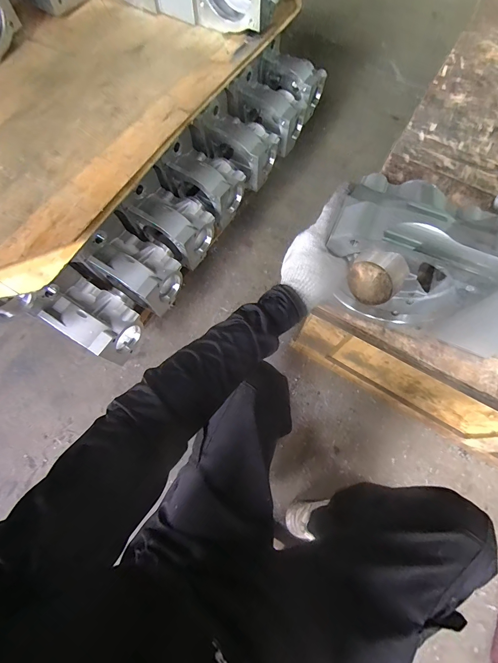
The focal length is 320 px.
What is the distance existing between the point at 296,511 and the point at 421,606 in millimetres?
436

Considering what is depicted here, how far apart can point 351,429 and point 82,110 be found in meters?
0.981

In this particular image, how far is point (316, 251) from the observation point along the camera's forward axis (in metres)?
0.392

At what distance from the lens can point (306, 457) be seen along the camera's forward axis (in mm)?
907

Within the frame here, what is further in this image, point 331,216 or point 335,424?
point 335,424

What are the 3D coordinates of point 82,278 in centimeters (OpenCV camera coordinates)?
(-39.8, -12.6, 76.6)

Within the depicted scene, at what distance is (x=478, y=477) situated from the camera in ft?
2.871

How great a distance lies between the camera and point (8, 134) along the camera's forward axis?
1.987ft

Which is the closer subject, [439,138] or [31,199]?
[31,199]

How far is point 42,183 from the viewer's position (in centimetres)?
57.6

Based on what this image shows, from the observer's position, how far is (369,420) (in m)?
0.945

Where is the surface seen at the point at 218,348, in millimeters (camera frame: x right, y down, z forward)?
(-34, 20, 361)

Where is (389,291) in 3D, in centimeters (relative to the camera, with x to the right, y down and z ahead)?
(23.3, -6.6, 53.2)

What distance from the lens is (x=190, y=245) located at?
80.2cm

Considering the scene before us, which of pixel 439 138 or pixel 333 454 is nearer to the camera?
pixel 439 138

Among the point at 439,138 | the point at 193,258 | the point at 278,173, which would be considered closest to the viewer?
the point at 439,138

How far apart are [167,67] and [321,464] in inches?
40.21

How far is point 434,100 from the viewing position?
65.6 cm

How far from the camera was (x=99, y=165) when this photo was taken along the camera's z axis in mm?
582

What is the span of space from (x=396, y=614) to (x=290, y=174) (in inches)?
49.51

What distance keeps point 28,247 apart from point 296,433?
770 mm

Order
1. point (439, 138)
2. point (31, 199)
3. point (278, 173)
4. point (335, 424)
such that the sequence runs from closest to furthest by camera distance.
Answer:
point (31, 199) < point (439, 138) < point (335, 424) < point (278, 173)

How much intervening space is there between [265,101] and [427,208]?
73.9 cm
